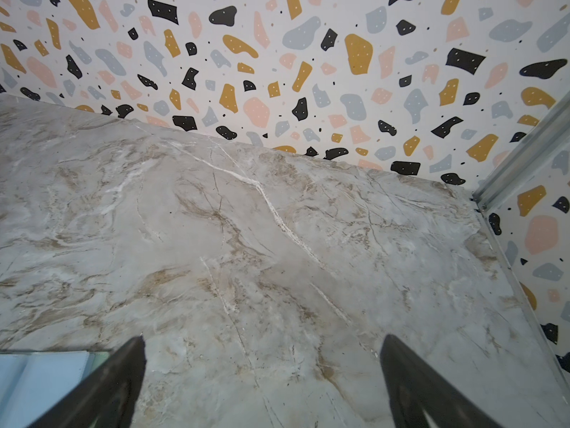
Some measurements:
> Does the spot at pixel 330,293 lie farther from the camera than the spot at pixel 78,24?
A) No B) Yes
A)
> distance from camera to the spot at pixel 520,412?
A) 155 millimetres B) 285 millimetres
B)
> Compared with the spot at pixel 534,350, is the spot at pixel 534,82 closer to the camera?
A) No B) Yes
A)
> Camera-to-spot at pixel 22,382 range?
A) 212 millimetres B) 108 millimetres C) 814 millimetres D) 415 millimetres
A)
